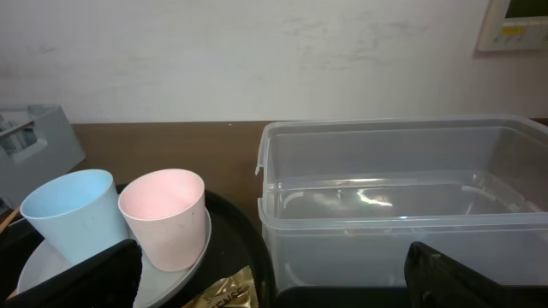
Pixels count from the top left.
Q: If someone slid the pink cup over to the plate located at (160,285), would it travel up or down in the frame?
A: down
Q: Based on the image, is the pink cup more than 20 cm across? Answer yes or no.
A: no
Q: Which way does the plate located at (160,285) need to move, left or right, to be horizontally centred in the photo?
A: right
